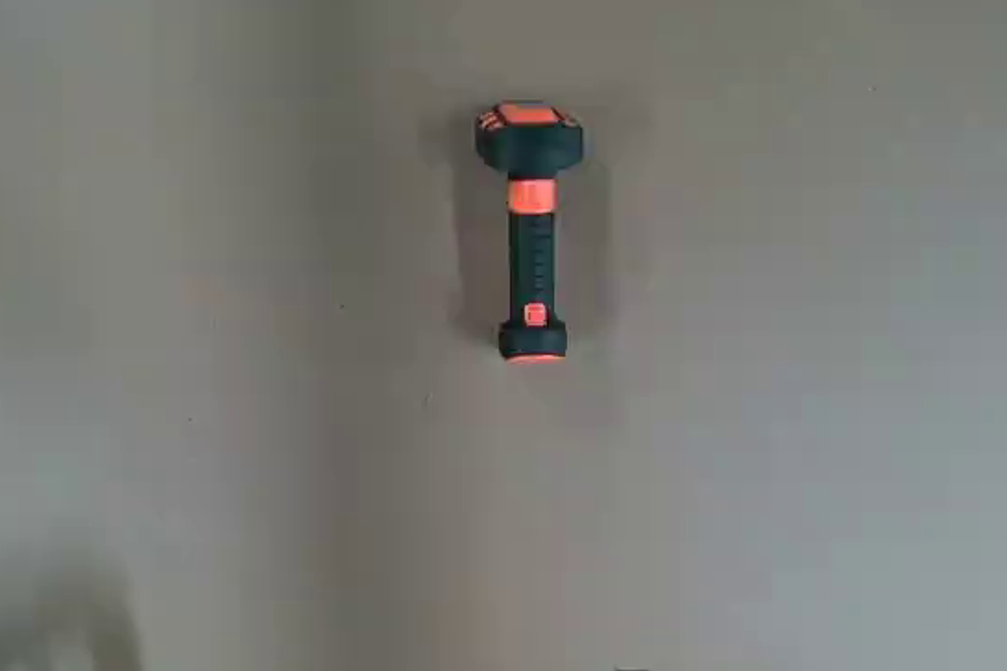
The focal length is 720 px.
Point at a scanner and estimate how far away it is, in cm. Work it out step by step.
Position in the image: (531, 228)
Endpoints: (529, 102), (529, 361)
Size in pixels = 361 - 102 = 259 px
Physical size ≈ 17.8 cm
Depth = focal length · physical size / size in pixels = 720 · 17.8 / 259 = 49.5 cm
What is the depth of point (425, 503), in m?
0.592
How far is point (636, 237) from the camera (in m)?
0.554
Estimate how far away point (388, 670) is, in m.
0.615
